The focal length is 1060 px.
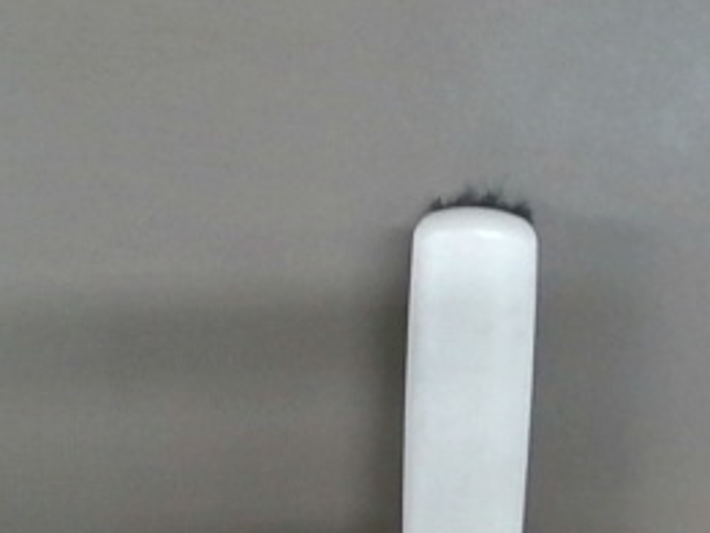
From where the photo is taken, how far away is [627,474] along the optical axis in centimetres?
36.0

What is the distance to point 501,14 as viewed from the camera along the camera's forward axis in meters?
0.356

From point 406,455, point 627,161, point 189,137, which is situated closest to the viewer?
point 406,455

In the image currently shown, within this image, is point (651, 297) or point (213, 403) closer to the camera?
point (651, 297)

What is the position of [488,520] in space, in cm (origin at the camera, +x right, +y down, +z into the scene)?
(4.1, 7.9, 32.0)

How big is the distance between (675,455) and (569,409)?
4.1 centimetres

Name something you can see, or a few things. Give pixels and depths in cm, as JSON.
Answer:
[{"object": "brush", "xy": [469, 474], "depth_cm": 31.8}]

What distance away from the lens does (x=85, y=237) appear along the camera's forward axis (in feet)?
1.258

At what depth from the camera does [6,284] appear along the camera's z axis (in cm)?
38.9

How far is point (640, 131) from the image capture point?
0.351 meters

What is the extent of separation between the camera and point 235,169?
1.227 feet

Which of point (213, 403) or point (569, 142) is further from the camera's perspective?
point (213, 403)

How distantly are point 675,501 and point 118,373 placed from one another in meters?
0.203

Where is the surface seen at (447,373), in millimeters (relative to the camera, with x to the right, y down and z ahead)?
(28, 33, 317)

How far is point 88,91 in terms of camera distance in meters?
0.379

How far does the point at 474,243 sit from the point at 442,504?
8.1cm

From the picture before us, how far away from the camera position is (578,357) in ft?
1.180

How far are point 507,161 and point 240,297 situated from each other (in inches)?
4.07
